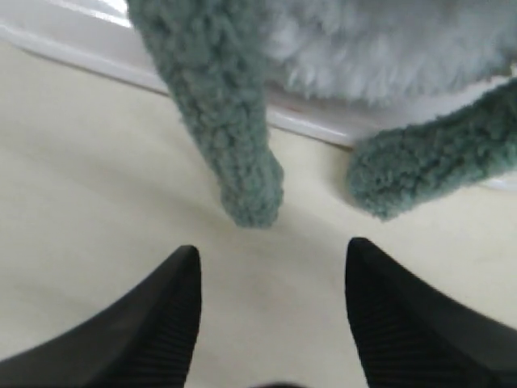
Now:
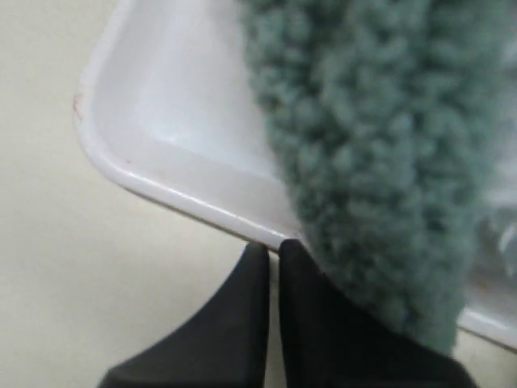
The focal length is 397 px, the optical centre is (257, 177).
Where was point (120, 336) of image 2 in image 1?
[41, 121]
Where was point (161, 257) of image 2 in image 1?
[68, 57]
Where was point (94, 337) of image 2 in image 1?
[19, 122]
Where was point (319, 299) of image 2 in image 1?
on the gripper
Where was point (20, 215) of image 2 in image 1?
out of view
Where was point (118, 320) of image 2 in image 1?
[37, 109]
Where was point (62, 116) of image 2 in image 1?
out of view
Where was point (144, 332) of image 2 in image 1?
[61, 118]
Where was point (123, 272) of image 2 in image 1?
[34, 69]
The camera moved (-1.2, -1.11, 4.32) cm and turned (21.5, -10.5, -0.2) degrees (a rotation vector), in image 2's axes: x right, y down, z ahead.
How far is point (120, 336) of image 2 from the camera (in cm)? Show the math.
In image 1: (41, 121)
Lens distortion: small
With the camera's turn undone = (41, 121) rotated by (-21.5, 10.5, 0.2) degrees = (125, 270)
Shift in y = 270 - 336 = -66 px
Pixels from centre = 270 - 177 = 93 px
Depth = (focal length * move down - pixels from centre * move ahead) / shift = (397 * (-1.11) - 93 * 4.32) / (-66) = (-440.67 - 401.76) / (-66) = -842.43 / (-66) = 12.8 cm
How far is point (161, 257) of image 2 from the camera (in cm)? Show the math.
In image 1: (68, 57)
Lens distortion: small
With the camera's turn undone = (68, 57) rotated by (-21.5, 10.5, 0.2) degrees = (157, 212)
Shift in y = 212 - 257 = -45 px
Pixels from centre = 212 - 177 = 35 px
Depth = (focal length * move down - pixels from centre * move ahead) / shift = (397 * (-1.11) - 35 * 4.32) / (-45) = (-440.67 - 151.2) / (-45) = -591.87 / (-45) = 13.2 cm
